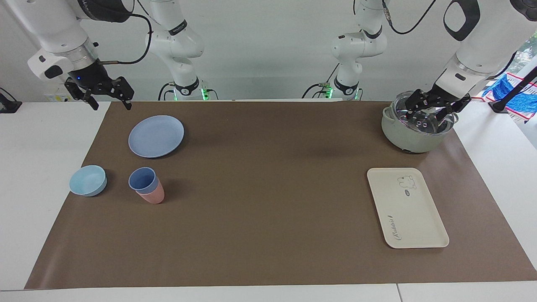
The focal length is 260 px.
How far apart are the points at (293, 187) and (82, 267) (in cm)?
73.1
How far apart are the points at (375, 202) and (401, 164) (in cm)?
22.8
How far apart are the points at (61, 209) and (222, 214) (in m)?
0.565
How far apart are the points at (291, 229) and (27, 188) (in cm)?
98.1
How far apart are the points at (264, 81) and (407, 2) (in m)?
1.008
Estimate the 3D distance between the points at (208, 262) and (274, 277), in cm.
21.3
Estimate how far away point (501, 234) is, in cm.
89.4
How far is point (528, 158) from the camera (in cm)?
108.9
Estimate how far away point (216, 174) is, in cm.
100.5
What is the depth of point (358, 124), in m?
1.163
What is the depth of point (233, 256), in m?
0.830
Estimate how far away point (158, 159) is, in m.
1.041
